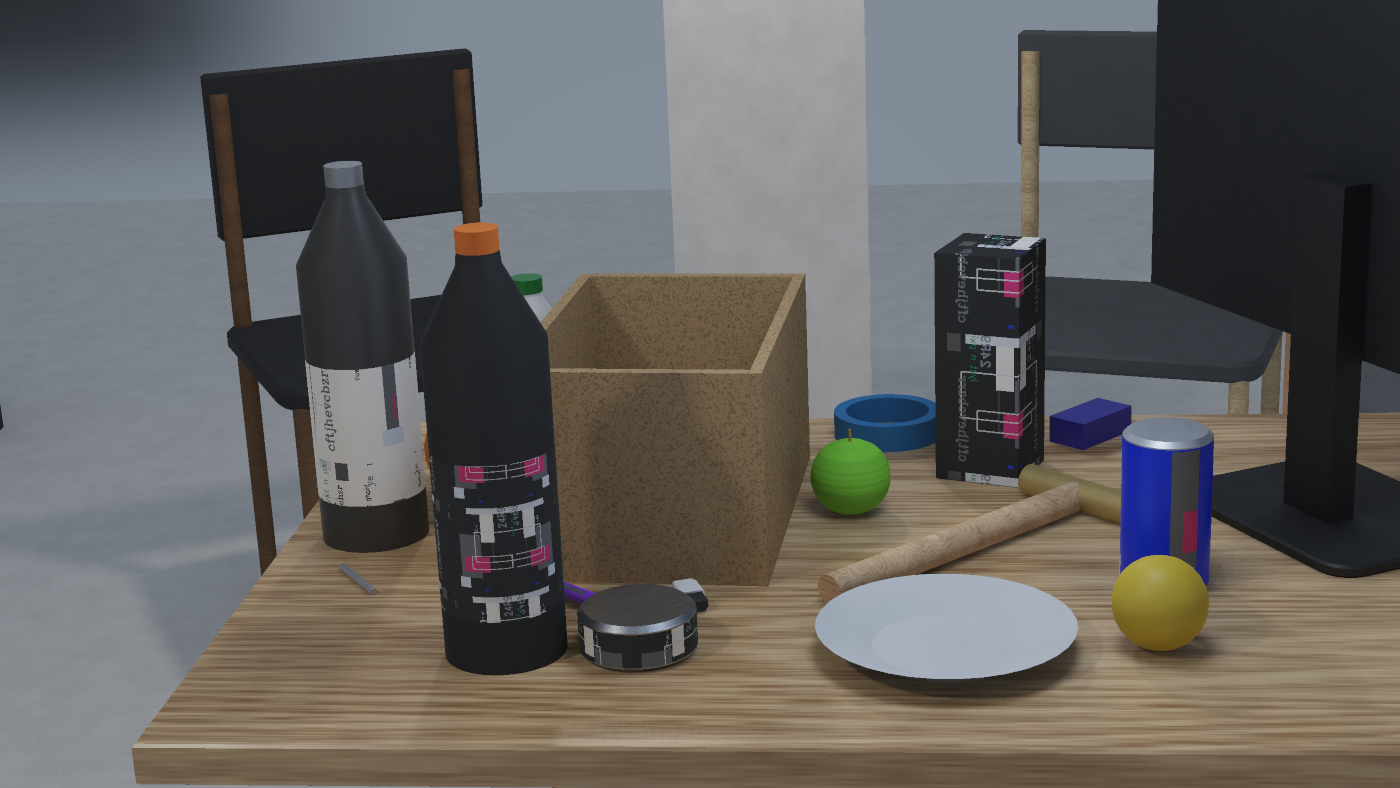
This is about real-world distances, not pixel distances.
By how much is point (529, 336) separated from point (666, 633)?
22.9 centimetres

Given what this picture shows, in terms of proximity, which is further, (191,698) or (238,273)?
(238,273)

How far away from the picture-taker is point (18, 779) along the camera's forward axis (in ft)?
9.382

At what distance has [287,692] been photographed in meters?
1.474

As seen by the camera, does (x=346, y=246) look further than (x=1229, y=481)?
No

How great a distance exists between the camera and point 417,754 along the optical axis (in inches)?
54.63

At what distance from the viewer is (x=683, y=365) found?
6.187 ft

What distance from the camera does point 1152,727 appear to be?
4.496ft

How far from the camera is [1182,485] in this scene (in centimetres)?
153.8

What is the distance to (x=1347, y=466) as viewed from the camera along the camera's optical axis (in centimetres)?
166.4

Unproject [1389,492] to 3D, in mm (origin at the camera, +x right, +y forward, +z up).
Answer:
(563, 1733, -80)

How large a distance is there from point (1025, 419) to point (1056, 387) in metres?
2.579

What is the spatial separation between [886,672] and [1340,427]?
468 millimetres

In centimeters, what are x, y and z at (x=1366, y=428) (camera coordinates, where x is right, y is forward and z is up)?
(60.3, 191.9, -3.1)

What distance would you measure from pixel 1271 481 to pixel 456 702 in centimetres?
73.1

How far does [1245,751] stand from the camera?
1.334 m

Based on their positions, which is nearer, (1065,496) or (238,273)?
(1065,496)
